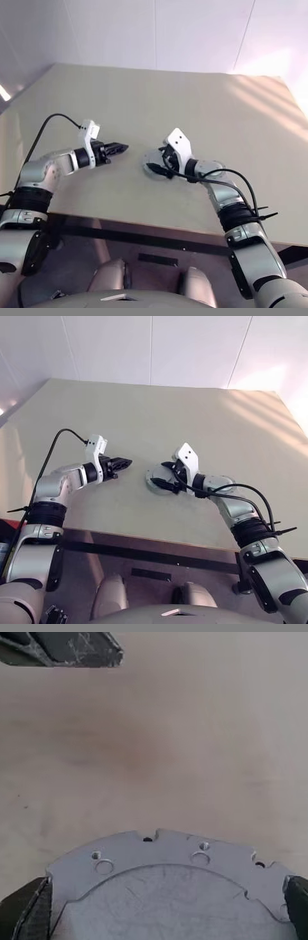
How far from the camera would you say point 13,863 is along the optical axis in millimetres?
148

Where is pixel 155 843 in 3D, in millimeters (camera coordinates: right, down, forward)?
(0, 15, 114)

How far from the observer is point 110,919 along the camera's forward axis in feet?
0.315

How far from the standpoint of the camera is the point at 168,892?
4.01 inches

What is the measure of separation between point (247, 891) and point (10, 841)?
9.1 centimetres

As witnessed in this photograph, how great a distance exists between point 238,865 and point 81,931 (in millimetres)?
42

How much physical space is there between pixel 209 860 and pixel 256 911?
17 mm

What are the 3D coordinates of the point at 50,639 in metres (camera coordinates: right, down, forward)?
(-0.031, -0.043, 0.132)

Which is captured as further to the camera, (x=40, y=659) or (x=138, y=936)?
(x=40, y=659)

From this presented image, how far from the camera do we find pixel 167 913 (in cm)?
9.8

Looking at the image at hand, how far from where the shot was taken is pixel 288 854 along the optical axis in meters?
0.156

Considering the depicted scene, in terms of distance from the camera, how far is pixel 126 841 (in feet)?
0.375

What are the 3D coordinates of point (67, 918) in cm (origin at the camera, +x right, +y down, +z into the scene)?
(-1.9, 3.0, 9.6)

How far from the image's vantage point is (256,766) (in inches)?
7.59

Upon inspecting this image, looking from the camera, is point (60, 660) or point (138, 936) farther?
point (60, 660)

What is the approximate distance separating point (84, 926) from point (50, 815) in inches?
3.12

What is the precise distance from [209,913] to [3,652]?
0.099 meters

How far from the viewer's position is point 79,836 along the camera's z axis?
15.8 centimetres

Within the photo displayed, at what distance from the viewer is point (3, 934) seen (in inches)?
2.95

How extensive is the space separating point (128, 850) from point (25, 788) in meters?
0.082
